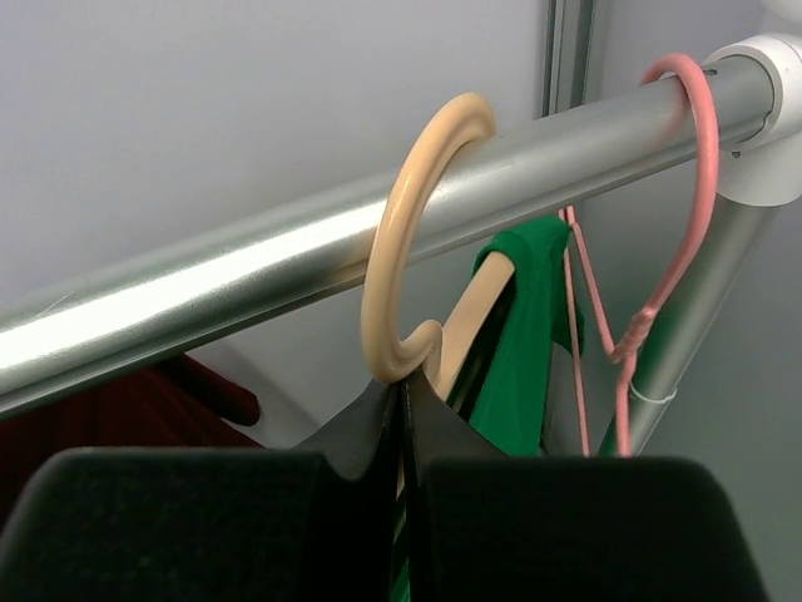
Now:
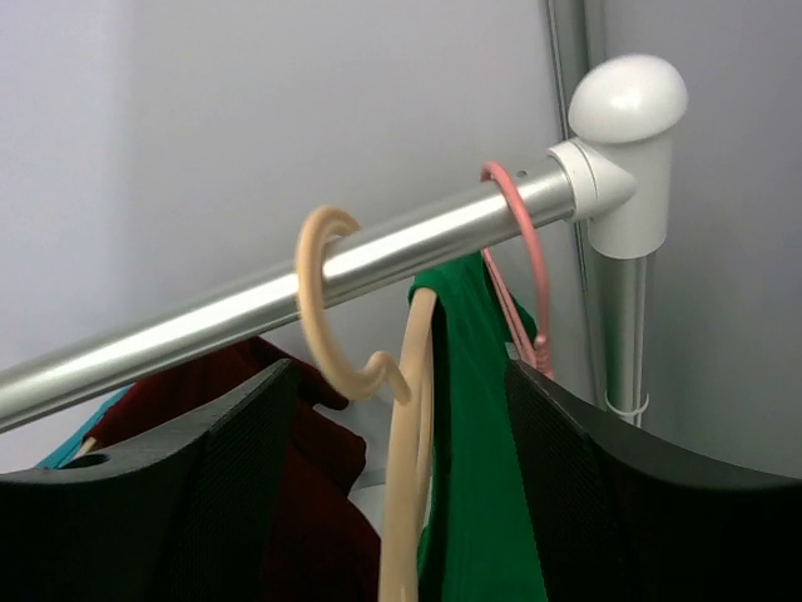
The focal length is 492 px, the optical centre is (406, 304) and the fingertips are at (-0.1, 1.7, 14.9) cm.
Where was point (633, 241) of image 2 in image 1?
[782, 185]
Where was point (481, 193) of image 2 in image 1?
[651, 99]
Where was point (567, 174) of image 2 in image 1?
[774, 75]
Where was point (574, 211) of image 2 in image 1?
[765, 128]
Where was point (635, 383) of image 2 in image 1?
[677, 366]
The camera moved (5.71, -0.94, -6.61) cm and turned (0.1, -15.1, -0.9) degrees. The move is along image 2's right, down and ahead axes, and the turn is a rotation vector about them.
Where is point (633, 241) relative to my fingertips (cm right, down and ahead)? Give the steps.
Same point in image 1: (782, 185)
Lens distortion: small
Corrected for the turn = (782, 185) rotated by (-0.1, 15.1, 0.9) degrees = (1049, 159)
Shift in x = 1049 - 633 = 416 px
Pixels from centre = 1049 - 406 = 643 px
Depth = (focal length × move right - pixels from centre × move ahead) / shift = (492 × 5.71 - 643 × (-6.61)) / 416 = (2809.32 - (-4250.23)) / 416 = 7059.55 / 416 = 17.0 cm
Right of the camera = (x - centre x) × depth / focal length = (633 - 406) × 17.0 / 492 = 7.8 cm
Down from the camera = (y - centre y) × depth / focal length = (241 - 304) × 17.0 / 492 = -2.2 cm
Offset = (right, down, depth) - fingertips = (7.8, -2.2, 17.0) - (-0.1, 1.7, 14.9) = (7.9, -3.9, 2.1) cm
Is that point where the fingertips would close? no
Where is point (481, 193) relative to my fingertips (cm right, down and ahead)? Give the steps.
Same point in image 1: (651, 99)
Lens distortion: small
Corrected for the turn = (651, 99) rotated by (-0.1, 15.1, 0.9) degrees = (846, 65)
Shift in x = 846 - 481 = 365 px
Pixels from centre = 846 - 406 = 440 px
Depth = (focal length × move right - pixels from centre × move ahead) / shift = (492 × 5.71 - 440 × (-6.61)) / 365 = (2809.32 - (-2908.4)) / 365 = 5717.72 / 365 = 15.7 cm
Right of the camera = (x - centre x) × depth / focal length = (481 - 406) × 15.7 / 492 = 2.4 cm
Down from the camera = (y - centre y) × depth / focal length = (193 - 304) × 15.7 / 492 = -3.5 cm
Offset = (right, down, depth) - fingertips = (2.4, -3.5, 15.7) - (-0.1, 1.7, 14.9) = (2.5, -5.2, 0.8) cm
Is that point where the fingertips would close? no
